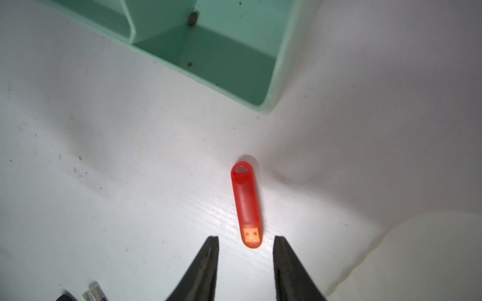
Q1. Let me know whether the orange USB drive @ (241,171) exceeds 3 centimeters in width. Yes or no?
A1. no

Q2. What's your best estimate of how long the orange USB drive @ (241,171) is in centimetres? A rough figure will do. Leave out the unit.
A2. 6

